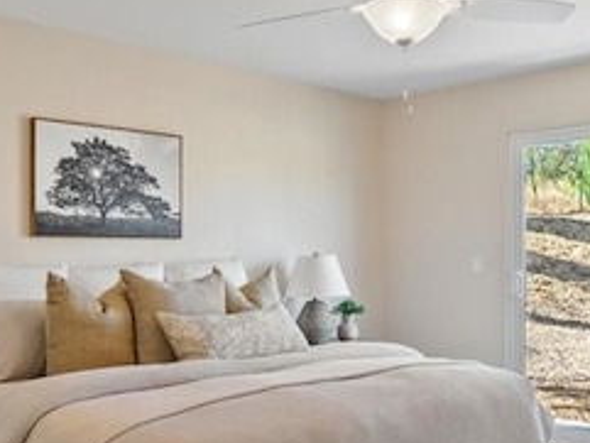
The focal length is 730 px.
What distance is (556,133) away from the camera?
15.8 ft

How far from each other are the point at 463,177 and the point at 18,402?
363 centimetres

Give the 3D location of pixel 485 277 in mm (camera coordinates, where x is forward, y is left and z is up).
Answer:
(5129, -1342, -406)

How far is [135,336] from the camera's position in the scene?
3.31 m

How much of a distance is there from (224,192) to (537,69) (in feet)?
7.18

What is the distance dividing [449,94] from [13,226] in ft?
10.5

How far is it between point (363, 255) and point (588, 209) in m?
1.69

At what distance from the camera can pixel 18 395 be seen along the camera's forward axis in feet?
8.53

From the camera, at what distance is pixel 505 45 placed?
4.26 metres

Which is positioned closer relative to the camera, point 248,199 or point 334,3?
point 334,3

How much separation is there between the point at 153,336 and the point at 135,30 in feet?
5.57

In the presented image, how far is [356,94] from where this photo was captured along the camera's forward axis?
561 centimetres

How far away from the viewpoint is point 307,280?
4.67m

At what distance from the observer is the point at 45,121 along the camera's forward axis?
390 cm

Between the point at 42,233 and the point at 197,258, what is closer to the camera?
the point at 42,233

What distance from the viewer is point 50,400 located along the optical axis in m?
2.53

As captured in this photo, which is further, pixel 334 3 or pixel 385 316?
pixel 385 316

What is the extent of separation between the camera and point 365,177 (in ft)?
18.8

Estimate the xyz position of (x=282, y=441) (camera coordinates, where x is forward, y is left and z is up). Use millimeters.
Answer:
(2249, 38, -692)

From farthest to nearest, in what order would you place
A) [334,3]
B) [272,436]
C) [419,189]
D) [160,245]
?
[419,189] → [160,245] → [334,3] → [272,436]

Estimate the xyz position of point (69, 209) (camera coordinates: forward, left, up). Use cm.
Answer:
(397, 121, 6)

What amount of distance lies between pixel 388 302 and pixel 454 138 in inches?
53.9

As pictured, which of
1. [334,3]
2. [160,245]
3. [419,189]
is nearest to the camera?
[334,3]
